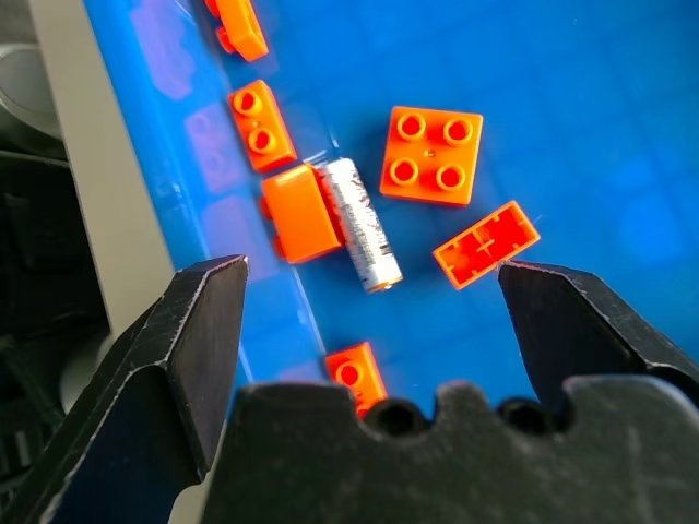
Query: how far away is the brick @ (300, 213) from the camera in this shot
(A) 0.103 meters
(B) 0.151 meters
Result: B
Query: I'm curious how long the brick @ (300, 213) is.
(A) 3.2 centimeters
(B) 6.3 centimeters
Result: A
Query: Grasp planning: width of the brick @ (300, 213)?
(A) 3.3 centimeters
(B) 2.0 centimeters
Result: B
